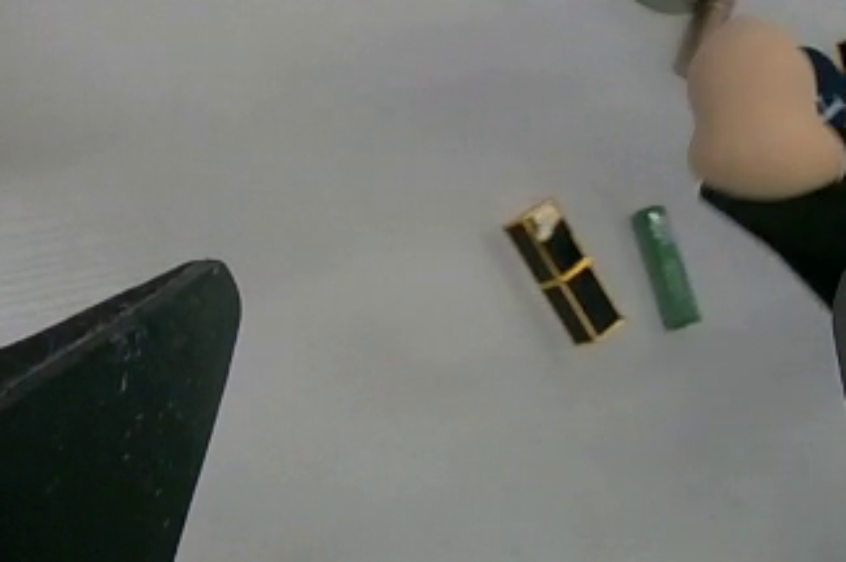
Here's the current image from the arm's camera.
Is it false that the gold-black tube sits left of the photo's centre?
yes
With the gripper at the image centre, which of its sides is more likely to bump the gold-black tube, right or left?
right
